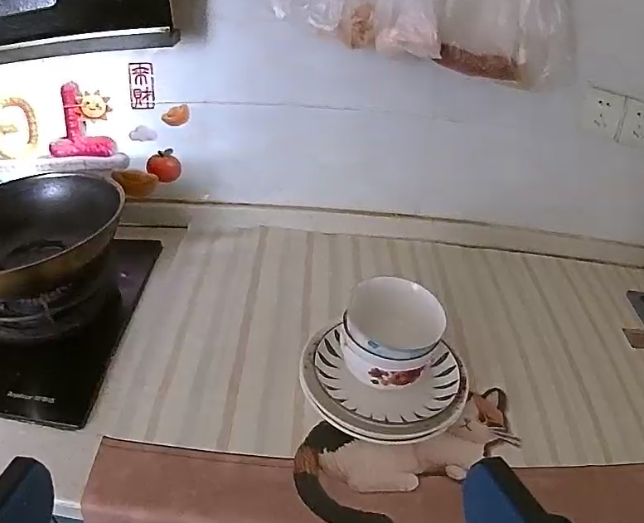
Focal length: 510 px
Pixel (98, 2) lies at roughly 0.545m from the camera.
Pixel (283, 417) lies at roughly 0.544m from the camera.
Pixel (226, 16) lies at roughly 0.650m from the camera.
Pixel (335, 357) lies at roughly 0.572m from the camera.
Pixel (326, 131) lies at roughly 0.760m from the camera.
